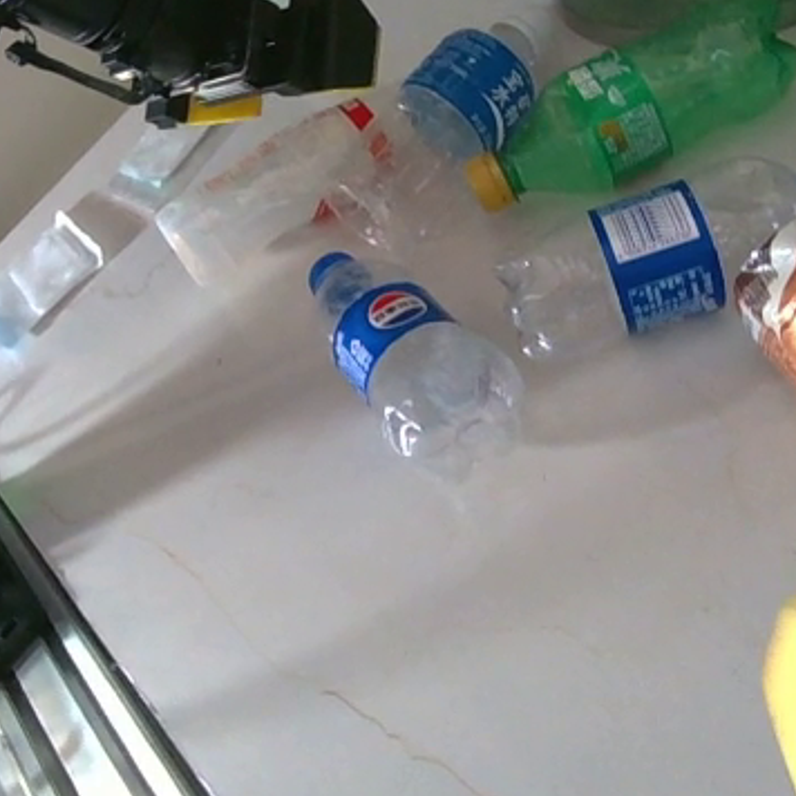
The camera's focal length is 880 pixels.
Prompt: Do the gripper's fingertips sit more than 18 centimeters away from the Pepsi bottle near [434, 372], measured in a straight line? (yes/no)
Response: yes

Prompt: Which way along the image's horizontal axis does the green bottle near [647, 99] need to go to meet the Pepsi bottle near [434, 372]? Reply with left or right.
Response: left

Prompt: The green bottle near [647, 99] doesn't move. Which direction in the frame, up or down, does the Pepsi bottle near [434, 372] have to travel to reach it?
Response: up

